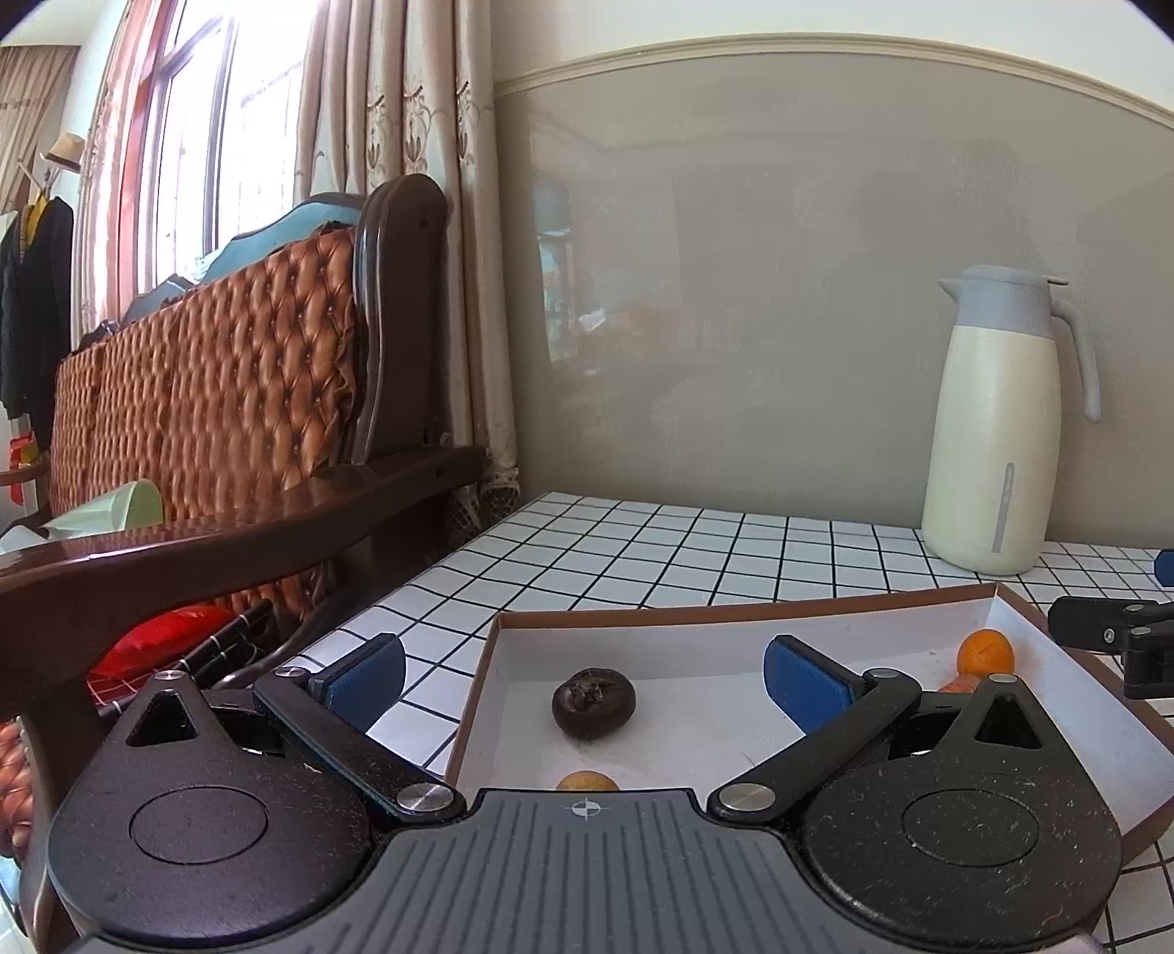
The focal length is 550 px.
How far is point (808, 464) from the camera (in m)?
0.575
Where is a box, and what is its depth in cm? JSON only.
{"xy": [706, 720], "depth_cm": 26.7}
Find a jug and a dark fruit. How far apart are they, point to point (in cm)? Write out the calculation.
Jug: pixel (996, 428), depth ≈ 36.4 cm
Dark fruit: pixel (593, 704), depth ≈ 25.5 cm
Offset in the image plane ≈ 37.6 cm
Depth offset = 36.4 - 25.5 = 10.9 cm
Straight-line distance = √(offset in the image plane² + depth offset²) = √(37.6² + 10.9²) = 39.1 cm
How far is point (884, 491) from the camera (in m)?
0.545
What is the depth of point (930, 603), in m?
0.292
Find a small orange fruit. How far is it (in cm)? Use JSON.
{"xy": [984, 654], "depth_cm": 24.3}
